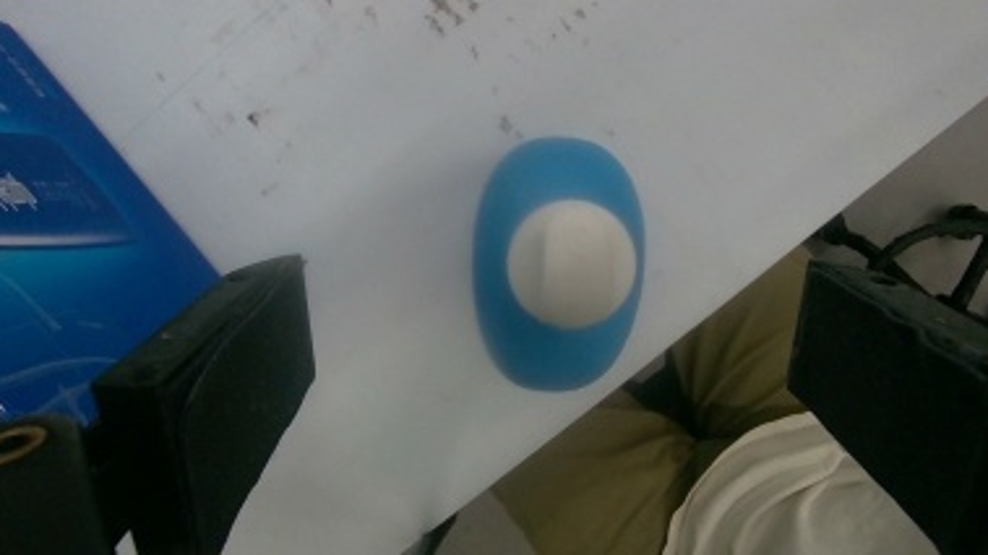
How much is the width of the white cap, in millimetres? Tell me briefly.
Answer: Probably around 31 mm.
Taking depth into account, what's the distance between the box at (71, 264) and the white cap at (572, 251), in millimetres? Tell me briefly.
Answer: Around 219 mm.
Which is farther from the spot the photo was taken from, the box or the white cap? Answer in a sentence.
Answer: The box is deeper.
